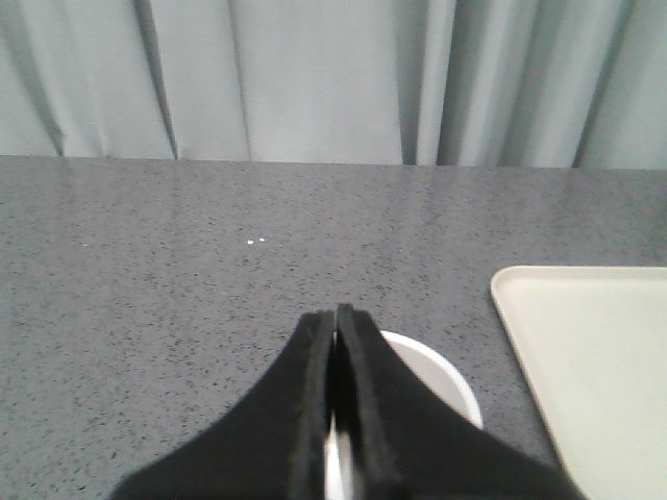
From the camera, how far is pixel (161, 66), in m?

Seen from the camera, pixel (161, 66) lies at a depth of 0.554 meters.

Let me know whether pixel (433, 249) is farther from the camera than 1 meter. Return a boolean.

false

Has pixel (226, 83) got more than 0.3 meters of space between it and the camera? Return a boolean.

true

